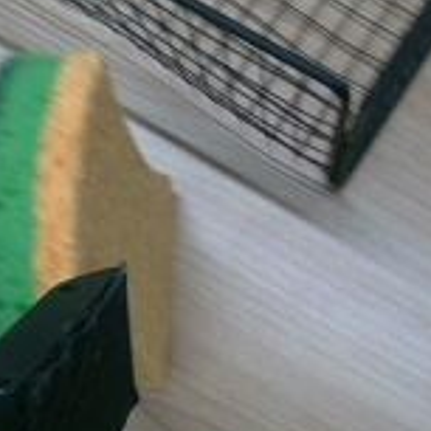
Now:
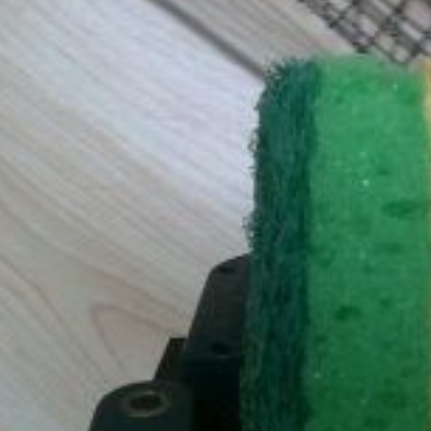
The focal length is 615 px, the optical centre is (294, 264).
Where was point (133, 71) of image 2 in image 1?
hidden
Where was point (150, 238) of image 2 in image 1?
hidden
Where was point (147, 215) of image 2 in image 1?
hidden
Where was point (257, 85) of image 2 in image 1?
hidden
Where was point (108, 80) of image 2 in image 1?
out of view
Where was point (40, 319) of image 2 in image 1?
out of view
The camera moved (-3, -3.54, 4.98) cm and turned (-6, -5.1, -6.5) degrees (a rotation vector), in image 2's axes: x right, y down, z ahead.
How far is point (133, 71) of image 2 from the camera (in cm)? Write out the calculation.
Match in image 1: hidden, so can't triangulate
Depth by eye ≈ 19.6 cm
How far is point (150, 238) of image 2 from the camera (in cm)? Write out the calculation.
Match in image 1: hidden, so can't triangulate
Depth by eye ≈ 19.0 cm
